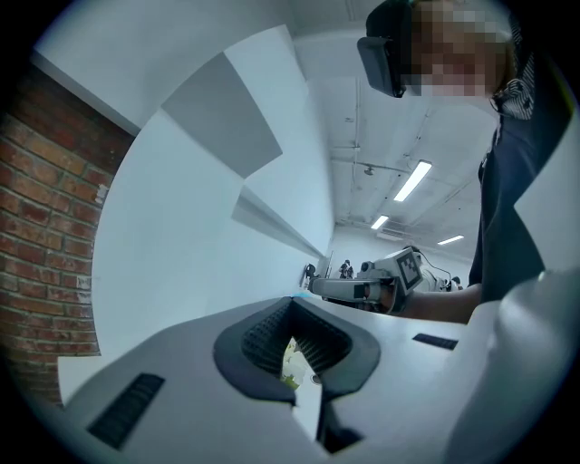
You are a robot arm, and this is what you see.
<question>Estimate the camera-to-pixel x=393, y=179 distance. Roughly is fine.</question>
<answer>Approximately 242 centimetres.</answer>
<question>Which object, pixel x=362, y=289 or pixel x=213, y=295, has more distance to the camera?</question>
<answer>Pixel x=213, y=295 is farther.</answer>
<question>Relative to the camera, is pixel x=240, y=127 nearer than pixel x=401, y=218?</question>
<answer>yes</answer>
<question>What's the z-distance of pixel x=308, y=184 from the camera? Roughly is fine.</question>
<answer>Somewhere near 146 centimetres.</answer>
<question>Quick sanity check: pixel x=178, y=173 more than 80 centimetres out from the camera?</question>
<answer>no</answer>
